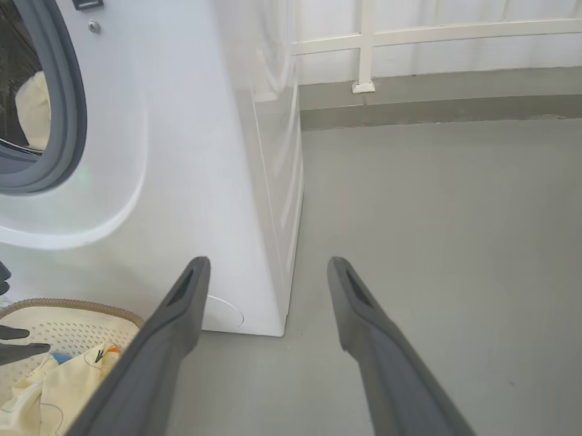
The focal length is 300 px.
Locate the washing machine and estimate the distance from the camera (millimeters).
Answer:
(217,151), 227 millimeters

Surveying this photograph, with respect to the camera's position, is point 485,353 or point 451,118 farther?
point 451,118

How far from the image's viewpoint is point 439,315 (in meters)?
0.472

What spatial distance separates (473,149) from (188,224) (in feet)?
2.691

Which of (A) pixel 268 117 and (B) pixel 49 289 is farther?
(B) pixel 49 289

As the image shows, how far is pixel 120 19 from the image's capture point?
7.09 inches

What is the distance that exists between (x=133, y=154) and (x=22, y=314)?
0.340 meters

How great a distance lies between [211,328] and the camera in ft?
1.453

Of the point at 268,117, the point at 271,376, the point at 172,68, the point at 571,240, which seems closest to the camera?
the point at 172,68

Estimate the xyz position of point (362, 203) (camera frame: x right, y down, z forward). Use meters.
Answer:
(0.159, -0.034, 0.695)

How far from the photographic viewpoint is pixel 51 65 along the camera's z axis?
20.4cm

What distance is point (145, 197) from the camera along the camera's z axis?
269 mm

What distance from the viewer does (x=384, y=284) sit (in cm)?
52.1

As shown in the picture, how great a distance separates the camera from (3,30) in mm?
438

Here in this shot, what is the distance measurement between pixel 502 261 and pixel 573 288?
0.098 m

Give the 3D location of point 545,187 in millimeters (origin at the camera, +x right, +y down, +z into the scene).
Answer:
(549, -66, 685)

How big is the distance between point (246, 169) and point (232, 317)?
251 mm

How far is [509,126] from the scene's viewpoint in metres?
0.916
